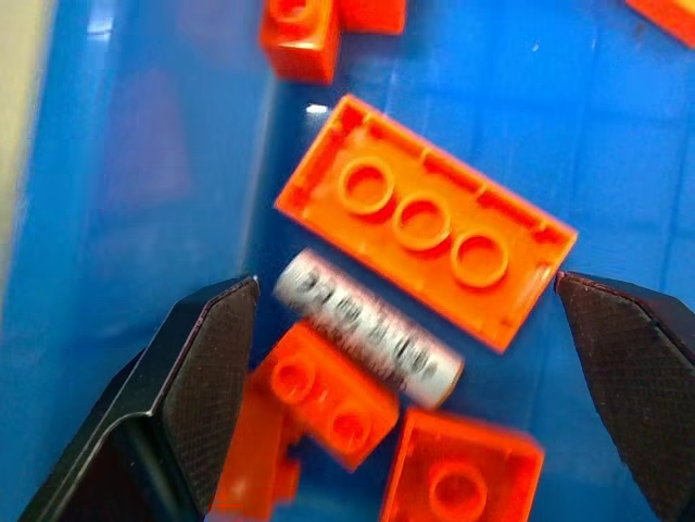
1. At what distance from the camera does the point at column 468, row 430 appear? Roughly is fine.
10 centimetres.
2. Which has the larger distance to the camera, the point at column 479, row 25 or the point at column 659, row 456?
The point at column 479, row 25.
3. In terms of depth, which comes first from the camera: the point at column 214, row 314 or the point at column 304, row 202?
The point at column 214, row 314.
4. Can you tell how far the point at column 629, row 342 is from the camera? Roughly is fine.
7 centimetres.
